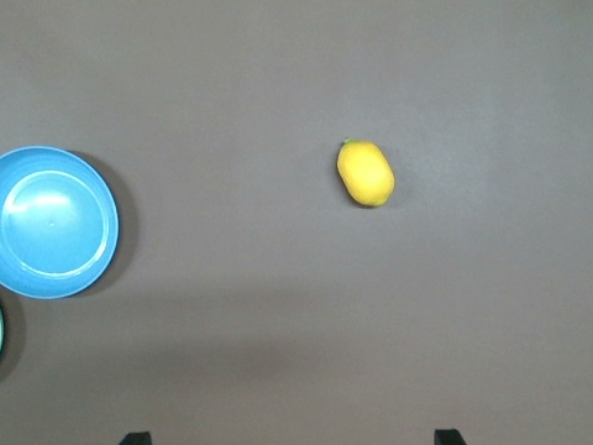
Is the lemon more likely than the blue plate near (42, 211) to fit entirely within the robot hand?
Yes
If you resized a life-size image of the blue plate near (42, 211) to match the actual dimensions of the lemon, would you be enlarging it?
No
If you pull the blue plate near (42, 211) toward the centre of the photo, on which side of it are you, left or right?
Right
